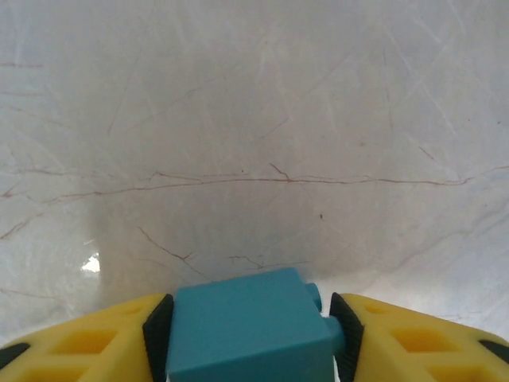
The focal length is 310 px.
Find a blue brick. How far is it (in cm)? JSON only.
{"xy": [238, 347], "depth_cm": 6.9}
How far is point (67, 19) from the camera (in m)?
0.07
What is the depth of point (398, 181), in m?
0.10
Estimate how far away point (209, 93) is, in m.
0.08
